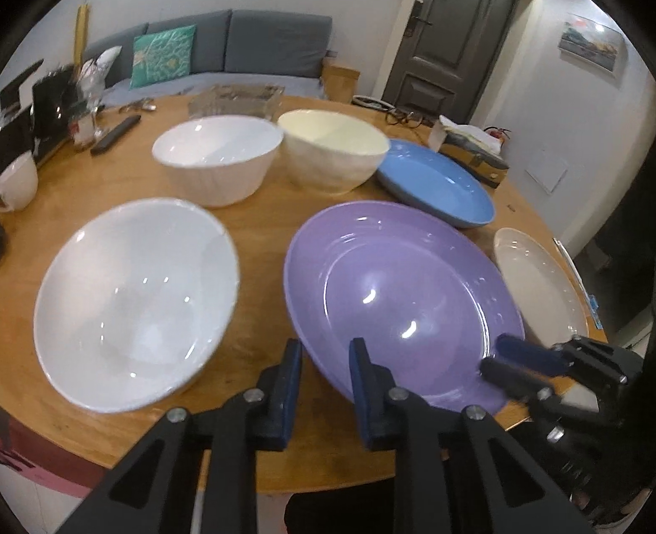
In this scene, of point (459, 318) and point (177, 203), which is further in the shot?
point (459, 318)

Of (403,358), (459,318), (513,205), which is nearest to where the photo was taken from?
(403,358)

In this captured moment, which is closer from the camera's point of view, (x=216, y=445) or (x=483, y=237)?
(x=216, y=445)

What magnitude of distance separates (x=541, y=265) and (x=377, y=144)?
28.0 cm

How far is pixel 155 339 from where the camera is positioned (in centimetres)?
11.8

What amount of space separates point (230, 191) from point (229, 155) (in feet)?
0.273

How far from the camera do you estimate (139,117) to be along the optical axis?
1.115ft

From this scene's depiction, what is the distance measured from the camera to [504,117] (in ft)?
4.958

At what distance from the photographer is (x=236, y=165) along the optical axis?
16.8cm

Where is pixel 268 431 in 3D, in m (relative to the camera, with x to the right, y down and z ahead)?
(-0.018, 0.048, 0.063)

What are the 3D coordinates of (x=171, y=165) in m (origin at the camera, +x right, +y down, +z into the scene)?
(-0.115, -0.076, 0.153)

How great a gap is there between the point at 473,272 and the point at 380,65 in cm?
181.6

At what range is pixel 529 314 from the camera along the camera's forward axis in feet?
0.707

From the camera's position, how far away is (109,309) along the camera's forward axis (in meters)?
0.112

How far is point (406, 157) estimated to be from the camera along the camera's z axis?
366mm

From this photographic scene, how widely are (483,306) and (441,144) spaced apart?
1.130 feet

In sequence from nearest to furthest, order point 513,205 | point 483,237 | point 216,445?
point 216,445 → point 483,237 → point 513,205

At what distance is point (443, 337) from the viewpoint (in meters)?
0.173

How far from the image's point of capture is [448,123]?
0.421 m

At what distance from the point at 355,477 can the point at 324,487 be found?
1.9 cm

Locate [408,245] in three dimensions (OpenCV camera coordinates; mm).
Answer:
(71, -20, 219)

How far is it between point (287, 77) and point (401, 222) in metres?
1.490
